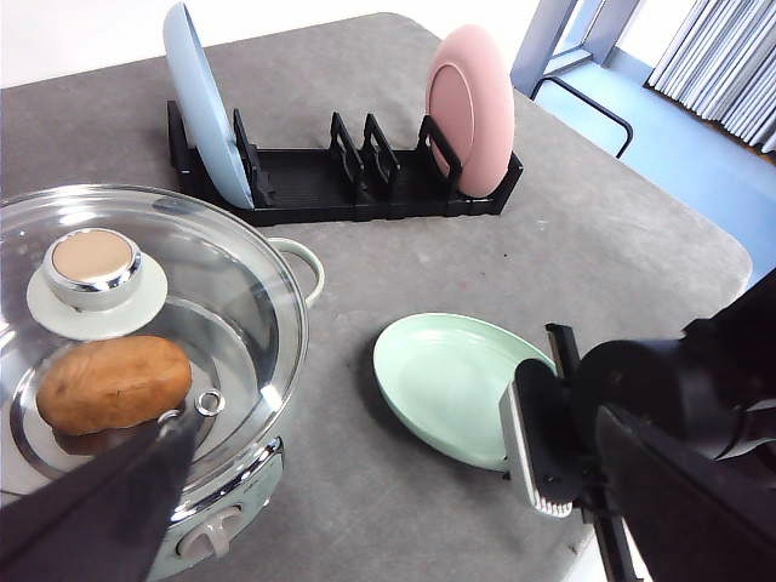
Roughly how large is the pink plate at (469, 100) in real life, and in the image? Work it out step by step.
True size ≈ 17.4 cm
Edges: (445, 38), (502, 176)
Size in the image = √((502 - 445)² + (176 - 38)²) = 149 px
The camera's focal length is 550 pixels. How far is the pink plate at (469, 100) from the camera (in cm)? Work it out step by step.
Depth = focal length × true size / size in the image = 550 × 17.4 / 149 = 64.2 cm
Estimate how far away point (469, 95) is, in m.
0.62
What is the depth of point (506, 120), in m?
0.61
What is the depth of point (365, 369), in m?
0.53
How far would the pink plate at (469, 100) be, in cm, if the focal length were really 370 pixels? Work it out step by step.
Depth = focal length × true size / size in the image = 370 × 17.4 / 149 = 43.2 cm
